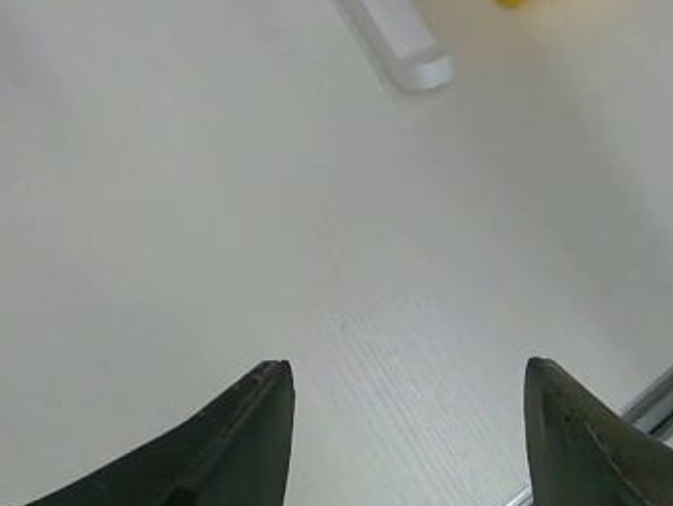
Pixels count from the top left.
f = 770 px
point (152, 465) distance from viewpoint: 9 cm
point (563, 227) depth: 46 cm
estimated depth of point (479, 333): 42 cm
depth to point (60, 256): 38 cm
depth reading for point (437, 469): 39 cm
point (634, 134) camera depth: 49 cm
depth at point (325, 58): 45 cm
